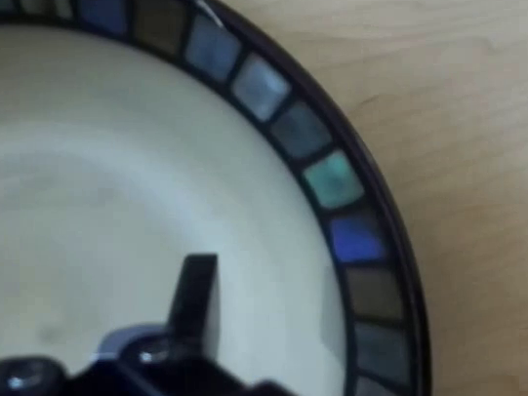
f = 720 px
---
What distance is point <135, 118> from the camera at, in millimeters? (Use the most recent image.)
Point <135, 118> sits about 196 mm away.

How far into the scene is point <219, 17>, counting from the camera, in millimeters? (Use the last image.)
The camera is 156 mm from point <219, 17>.

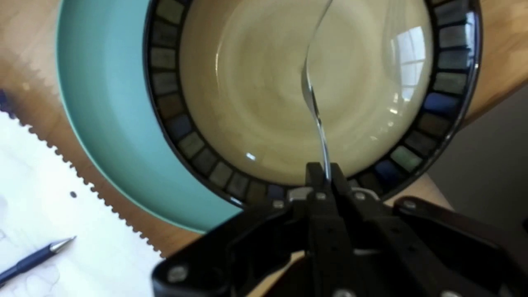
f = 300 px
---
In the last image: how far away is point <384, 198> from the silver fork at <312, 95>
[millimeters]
About 90 mm, straight-line.

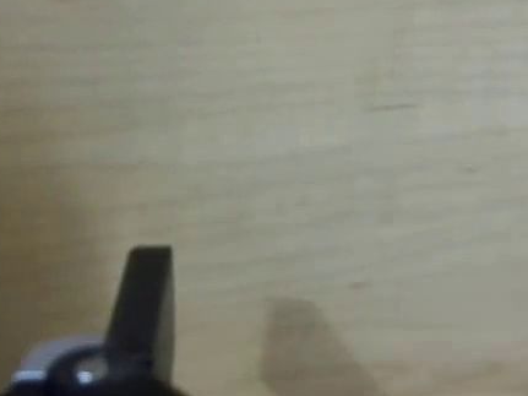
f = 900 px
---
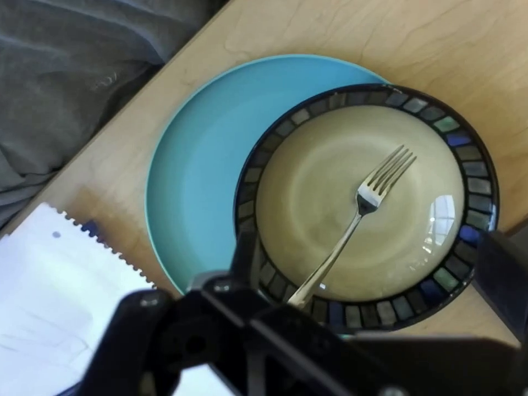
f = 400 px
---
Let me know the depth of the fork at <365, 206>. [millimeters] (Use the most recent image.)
The depth is 343 mm.

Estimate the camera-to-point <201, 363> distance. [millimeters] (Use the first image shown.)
I'd say 113 mm.

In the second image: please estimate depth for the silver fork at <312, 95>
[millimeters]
Somewhere near 228 mm.

